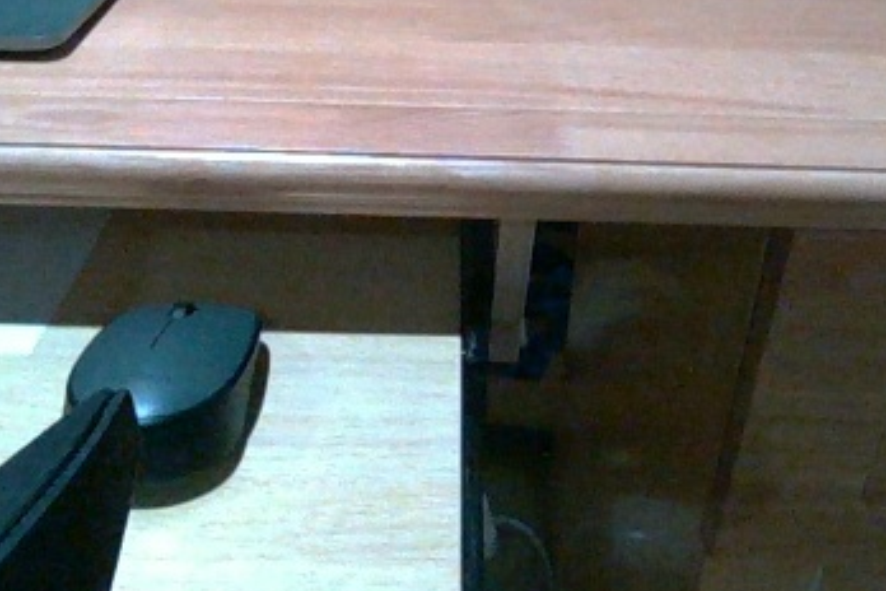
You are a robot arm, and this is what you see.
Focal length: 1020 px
The lateral shift required before the jaws line up with the mouse at <164, 380> is 3.8 inches to the left.
The camera's distance to the mouse at <164, 380> comes out to 12.7 inches.
